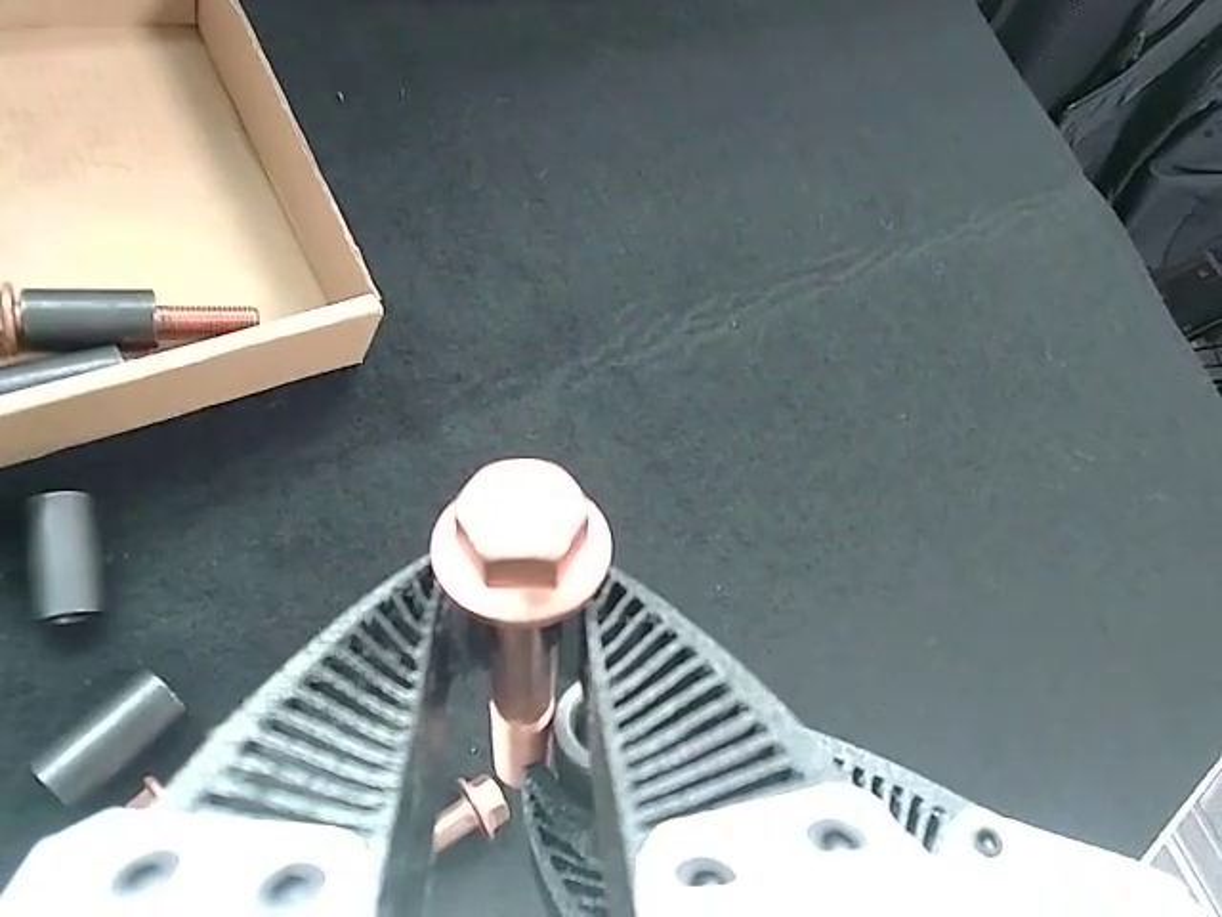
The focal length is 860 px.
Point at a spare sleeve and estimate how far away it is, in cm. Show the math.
Pixel: (62, 554)
Opposite edges: (58, 491), (70, 622)
Size in the image = √((70 - 58)² + (622 - 491)²) = 132 px
Physical size ≈ 3.6 cm
Distance = focal length · physical size / size in the image = 860 · 3.6 / 132 = 23.5 cm
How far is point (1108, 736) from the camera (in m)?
0.418
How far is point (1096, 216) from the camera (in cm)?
61.1
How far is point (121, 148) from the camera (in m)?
0.285
